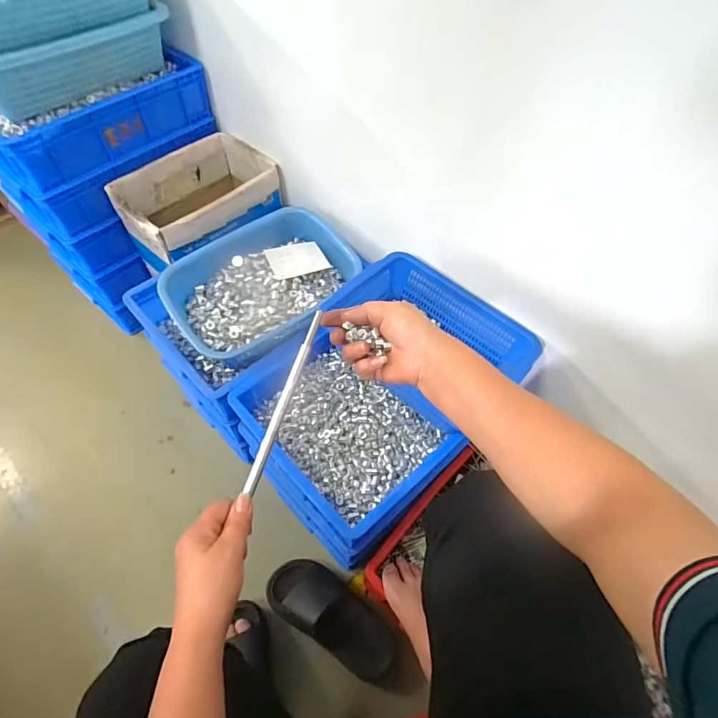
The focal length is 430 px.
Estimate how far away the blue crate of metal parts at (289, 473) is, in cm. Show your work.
Edge pixels: (257, 364), (408, 507)
Actual size ≈ 34.7 cm
Size in pixels = sqrt((408 - 257)^2 + (507 - 364)^2) = 208 px
Depth = focal length * actual size / size in pixels = 430 * 34.7 / 208 = 71.7 cm
